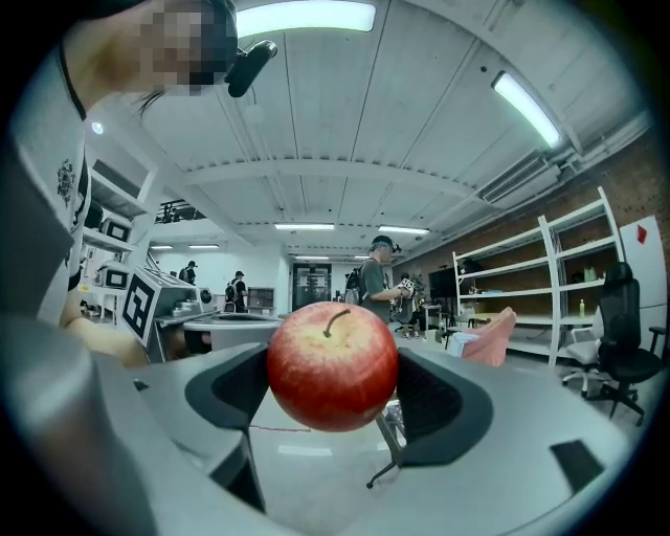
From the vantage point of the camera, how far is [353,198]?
8.742ft

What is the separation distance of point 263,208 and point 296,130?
188.5cm

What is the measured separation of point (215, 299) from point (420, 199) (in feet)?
18.251

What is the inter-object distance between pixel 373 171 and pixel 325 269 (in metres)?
3.870

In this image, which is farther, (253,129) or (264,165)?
(264,165)

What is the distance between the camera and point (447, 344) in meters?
2.274

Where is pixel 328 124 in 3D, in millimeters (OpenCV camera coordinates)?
(-89, -1457, 1295)

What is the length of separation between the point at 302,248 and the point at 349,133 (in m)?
3.990

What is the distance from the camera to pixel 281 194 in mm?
2472

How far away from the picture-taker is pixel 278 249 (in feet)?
15.155

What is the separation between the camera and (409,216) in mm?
3212

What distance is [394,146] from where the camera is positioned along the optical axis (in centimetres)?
153.5

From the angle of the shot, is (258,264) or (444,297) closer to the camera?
(444,297)

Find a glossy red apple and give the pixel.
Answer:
[333,363]

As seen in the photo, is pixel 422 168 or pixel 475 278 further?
pixel 475 278

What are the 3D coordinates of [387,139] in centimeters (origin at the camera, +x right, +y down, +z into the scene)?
(57.9, -143.1, 146.2)

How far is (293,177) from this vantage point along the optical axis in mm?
2104

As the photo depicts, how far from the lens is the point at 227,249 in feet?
14.273
